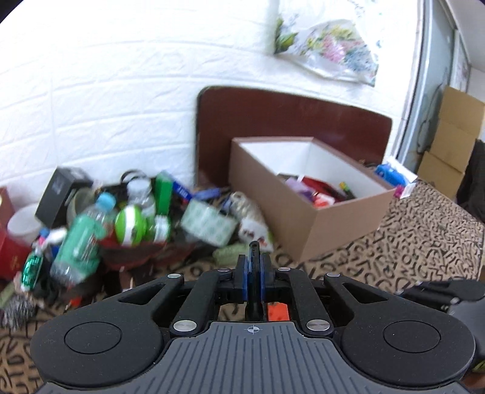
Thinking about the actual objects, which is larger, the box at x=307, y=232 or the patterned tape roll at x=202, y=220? the box
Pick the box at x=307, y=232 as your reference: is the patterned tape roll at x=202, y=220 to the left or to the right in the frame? left
